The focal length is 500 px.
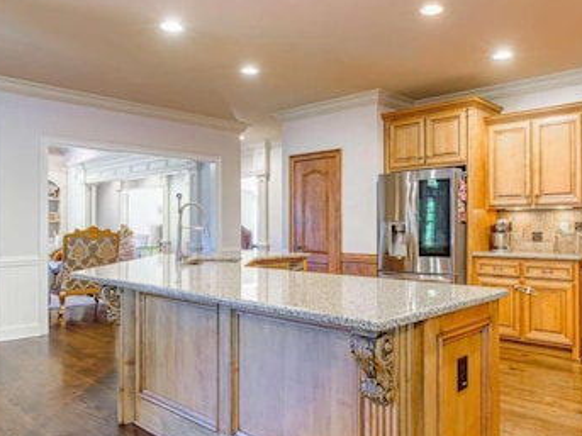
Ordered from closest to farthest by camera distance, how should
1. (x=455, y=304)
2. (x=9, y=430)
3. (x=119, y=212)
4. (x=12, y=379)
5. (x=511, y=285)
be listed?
(x=455, y=304) → (x=9, y=430) → (x=12, y=379) → (x=511, y=285) → (x=119, y=212)

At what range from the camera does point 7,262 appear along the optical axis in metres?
5.12

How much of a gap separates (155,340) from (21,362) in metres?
2.16

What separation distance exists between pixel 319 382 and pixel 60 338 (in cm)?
414

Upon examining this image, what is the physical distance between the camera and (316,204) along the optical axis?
6.13 meters

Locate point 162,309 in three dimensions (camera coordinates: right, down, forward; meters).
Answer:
(-0.70, 0.50, 2.75)

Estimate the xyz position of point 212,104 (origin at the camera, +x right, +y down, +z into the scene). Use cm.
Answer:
(-93, -136, 614)

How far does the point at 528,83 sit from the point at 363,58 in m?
1.85

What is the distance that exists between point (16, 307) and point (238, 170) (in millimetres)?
3381

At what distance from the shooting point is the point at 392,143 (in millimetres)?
5399

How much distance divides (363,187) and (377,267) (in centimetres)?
91

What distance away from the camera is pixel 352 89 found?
5370 mm

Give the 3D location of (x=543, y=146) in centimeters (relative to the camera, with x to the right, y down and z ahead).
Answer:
(236, -66, 463)

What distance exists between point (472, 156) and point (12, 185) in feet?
15.1

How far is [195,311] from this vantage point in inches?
99.6

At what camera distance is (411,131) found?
17.2 feet

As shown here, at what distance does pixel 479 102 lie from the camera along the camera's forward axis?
191 inches

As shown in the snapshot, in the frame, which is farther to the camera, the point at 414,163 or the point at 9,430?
the point at 414,163

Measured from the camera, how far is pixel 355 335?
62.5 inches

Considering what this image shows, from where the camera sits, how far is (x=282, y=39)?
13.0 feet

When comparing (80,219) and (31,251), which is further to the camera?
(80,219)

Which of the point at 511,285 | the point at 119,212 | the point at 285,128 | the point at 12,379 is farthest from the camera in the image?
the point at 119,212

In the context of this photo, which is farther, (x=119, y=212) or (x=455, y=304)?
(x=119, y=212)
